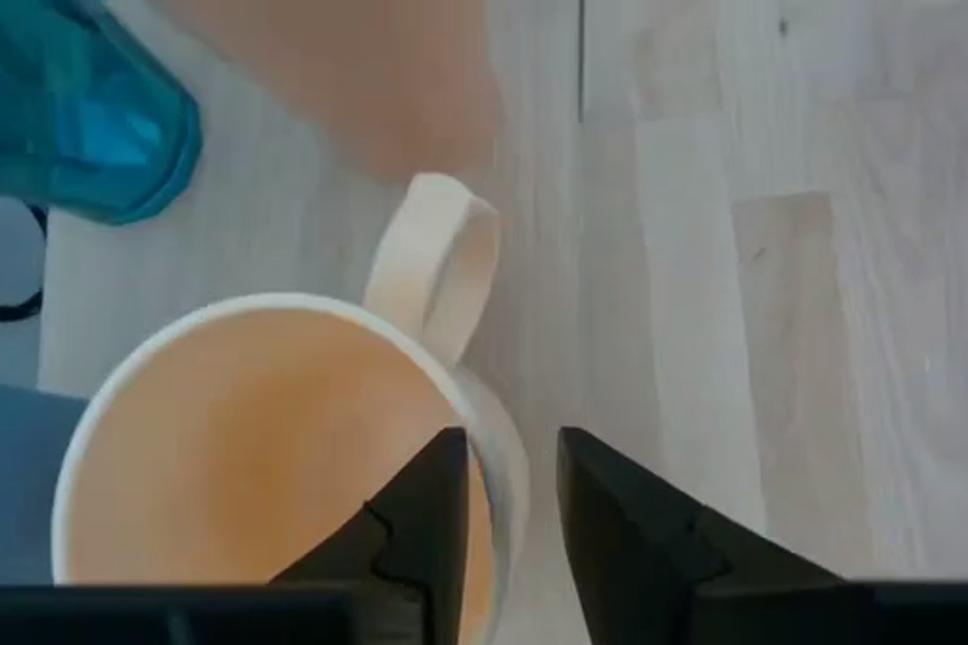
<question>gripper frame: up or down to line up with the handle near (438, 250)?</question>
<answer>up</answer>
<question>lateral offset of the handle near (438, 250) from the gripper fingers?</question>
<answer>left: 14 mm</answer>
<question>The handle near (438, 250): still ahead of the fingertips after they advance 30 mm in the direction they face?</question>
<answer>no</answer>
